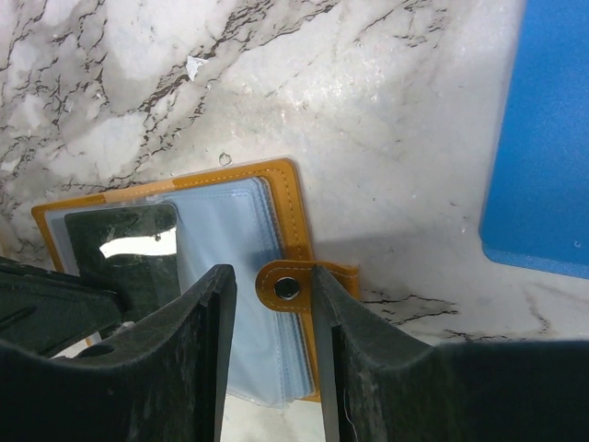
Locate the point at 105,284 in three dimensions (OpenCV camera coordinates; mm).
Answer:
(-95, 32, 198)

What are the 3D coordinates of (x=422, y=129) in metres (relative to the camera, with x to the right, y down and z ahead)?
(0.040, -0.028, 0.124)

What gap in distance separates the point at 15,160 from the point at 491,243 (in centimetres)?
24.4

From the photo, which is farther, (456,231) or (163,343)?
(456,231)

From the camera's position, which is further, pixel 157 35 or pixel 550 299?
pixel 157 35

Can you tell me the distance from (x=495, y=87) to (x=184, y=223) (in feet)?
0.413

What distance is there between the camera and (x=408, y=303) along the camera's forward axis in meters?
0.143

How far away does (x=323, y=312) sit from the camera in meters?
0.105

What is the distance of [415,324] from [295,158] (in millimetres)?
74

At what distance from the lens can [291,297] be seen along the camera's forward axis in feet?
0.498

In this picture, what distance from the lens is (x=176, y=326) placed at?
0.285ft

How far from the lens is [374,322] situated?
90 mm

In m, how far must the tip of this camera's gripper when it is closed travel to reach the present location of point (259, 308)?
0.024

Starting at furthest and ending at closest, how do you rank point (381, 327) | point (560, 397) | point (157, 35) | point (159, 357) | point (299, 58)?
1. point (157, 35)
2. point (299, 58)
3. point (381, 327)
4. point (159, 357)
5. point (560, 397)

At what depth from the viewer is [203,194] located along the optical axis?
0.165 meters

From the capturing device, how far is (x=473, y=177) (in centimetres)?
12.2

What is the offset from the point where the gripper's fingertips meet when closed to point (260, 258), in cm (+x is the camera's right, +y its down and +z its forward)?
(-0.5, -0.5, 0.9)

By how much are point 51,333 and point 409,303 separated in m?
0.156

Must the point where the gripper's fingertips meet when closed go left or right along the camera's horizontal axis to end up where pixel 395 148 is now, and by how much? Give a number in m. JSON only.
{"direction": "right", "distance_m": 0.041}

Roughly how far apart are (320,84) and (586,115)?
2.97 inches

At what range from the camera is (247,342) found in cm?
17.2

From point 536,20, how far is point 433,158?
4.3 centimetres

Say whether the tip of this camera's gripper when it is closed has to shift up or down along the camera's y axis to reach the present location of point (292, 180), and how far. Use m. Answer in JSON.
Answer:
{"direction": "up", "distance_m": 0.035}

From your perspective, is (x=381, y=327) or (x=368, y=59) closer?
(x=381, y=327)

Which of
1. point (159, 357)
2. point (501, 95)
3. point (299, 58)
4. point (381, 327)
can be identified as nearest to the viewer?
point (159, 357)

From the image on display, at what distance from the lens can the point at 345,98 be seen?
0.132 metres

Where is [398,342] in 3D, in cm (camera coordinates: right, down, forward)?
(2.0, 2.4, 7.8)
